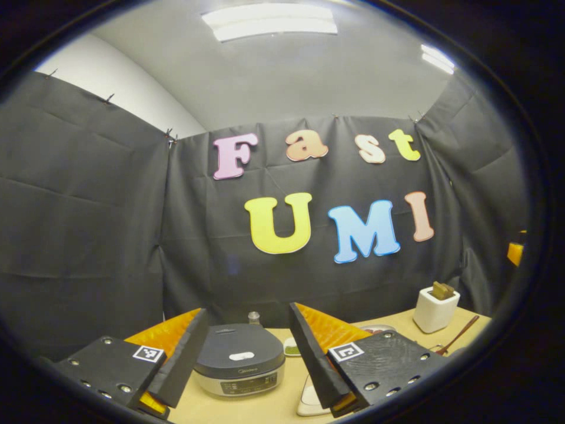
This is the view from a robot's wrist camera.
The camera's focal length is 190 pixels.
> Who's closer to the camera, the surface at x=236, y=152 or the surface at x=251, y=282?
the surface at x=251, y=282
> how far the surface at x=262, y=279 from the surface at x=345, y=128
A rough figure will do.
1.17 metres
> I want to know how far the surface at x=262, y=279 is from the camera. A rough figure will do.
0.88 metres
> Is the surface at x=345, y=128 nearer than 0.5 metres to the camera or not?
nope
